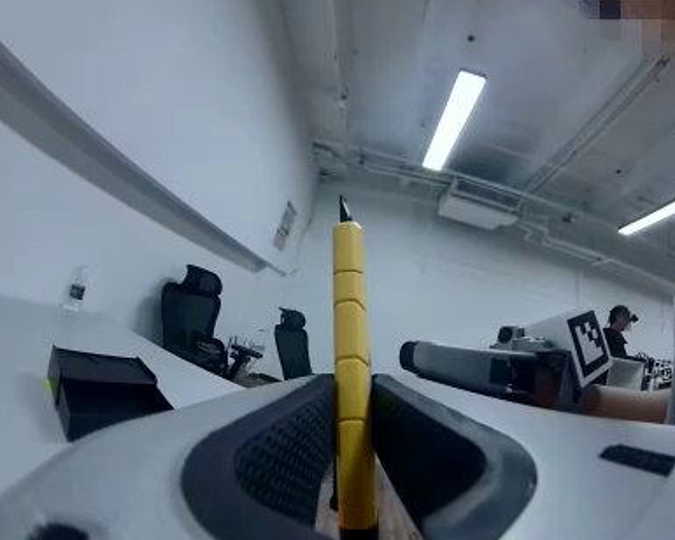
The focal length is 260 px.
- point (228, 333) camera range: 269 centimetres
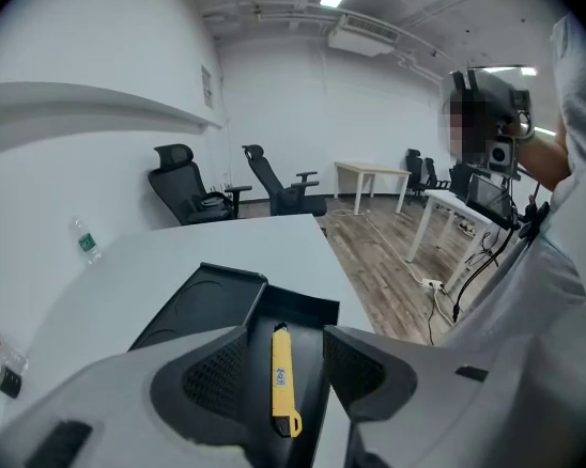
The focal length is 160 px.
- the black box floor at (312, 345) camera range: 23 centimetres
